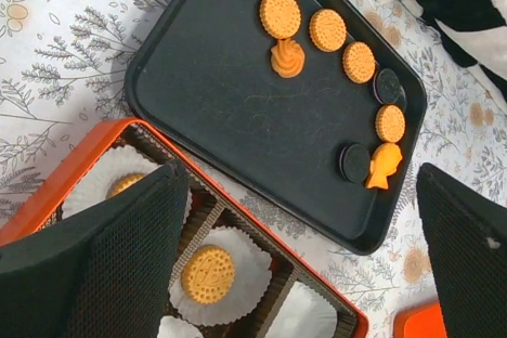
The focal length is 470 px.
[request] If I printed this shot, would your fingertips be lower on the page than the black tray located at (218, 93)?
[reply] yes
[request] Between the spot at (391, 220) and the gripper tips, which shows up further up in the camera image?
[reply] the gripper tips
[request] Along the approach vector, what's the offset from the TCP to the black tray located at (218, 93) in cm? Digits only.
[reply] 21.0
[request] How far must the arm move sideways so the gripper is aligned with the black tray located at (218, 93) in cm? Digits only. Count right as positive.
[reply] -8.4
